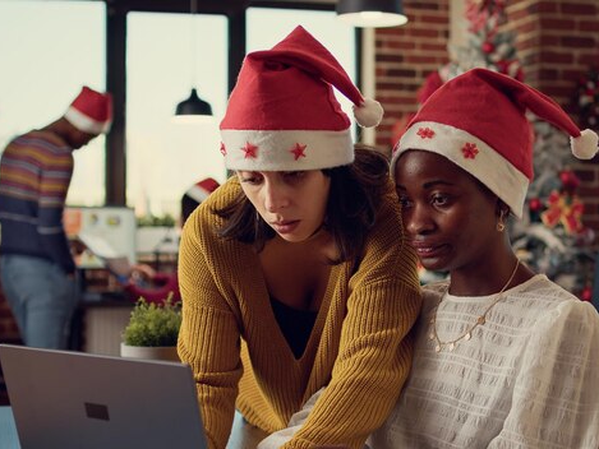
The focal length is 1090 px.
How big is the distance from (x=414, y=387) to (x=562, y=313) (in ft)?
1.00

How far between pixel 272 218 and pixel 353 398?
0.29m

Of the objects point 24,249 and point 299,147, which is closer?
point 299,147

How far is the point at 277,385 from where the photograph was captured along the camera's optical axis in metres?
1.82

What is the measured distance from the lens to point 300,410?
1.80m

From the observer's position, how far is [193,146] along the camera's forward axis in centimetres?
664

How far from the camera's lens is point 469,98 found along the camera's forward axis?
1571 millimetres

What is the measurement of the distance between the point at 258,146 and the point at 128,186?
16.6ft

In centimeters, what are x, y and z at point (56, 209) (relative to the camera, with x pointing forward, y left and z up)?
(467, 104, 6)

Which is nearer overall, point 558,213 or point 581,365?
point 581,365

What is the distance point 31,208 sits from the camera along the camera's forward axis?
15.5ft

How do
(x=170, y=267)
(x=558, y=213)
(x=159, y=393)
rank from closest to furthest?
(x=159, y=393) < (x=558, y=213) < (x=170, y=267)

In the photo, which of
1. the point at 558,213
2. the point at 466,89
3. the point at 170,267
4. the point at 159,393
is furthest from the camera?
the point at 170,267

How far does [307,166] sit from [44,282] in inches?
133

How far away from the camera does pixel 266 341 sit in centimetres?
179

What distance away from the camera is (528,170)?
1.59 m

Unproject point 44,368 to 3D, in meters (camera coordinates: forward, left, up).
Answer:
(1.41, 0.33, -0.19)

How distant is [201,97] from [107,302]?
1.77m

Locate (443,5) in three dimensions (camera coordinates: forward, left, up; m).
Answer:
(6.64, -0.88, 1.34)

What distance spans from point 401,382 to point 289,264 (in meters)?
0.32

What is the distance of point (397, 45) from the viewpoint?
6.50 meters

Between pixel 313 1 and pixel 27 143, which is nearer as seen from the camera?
pixel 27 143

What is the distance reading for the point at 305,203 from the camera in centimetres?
164
